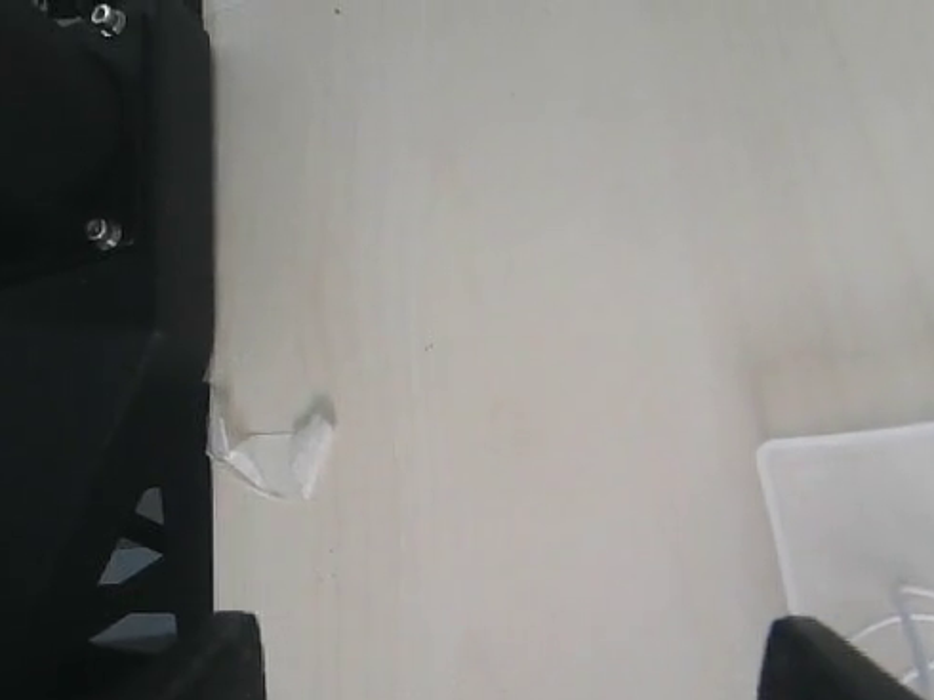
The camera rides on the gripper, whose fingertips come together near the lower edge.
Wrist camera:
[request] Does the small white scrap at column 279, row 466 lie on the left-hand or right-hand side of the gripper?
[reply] Left
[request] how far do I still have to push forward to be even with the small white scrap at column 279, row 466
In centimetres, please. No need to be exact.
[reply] Approx. 15 cm
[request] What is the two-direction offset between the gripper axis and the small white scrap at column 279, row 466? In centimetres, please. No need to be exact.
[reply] Left by 6 cm, down by 3 cm
